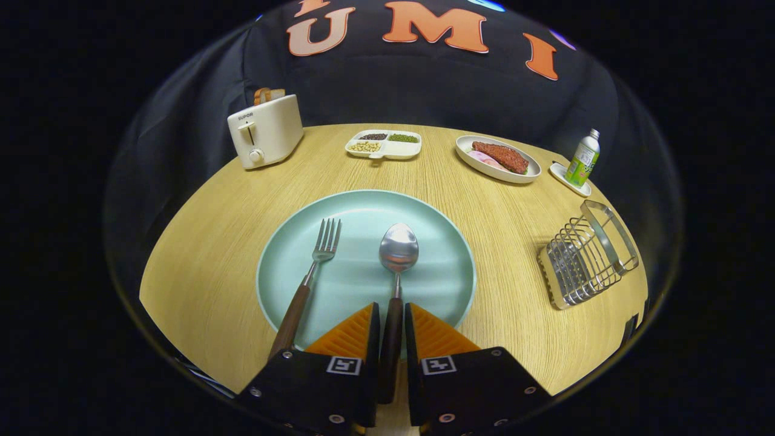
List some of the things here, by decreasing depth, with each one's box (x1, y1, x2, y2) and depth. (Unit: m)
1. white oval plate: [456, 135, 542, 183], 0.401 m
2. white divided tray: [345, 130, 422, 160], 0.364 m
3. brown meat: [472, 141, 529, 174], 0.348 m
4. white toaster: [227, 94, 303, 169], 0.288 m
5. silver fork: [269, 219, 341, 360], 0.197 m
6. silver spoon: [377, 223, 419, 404], 0.183 m
7. light green plate: [256, 190, 476, 349], 0.174 m

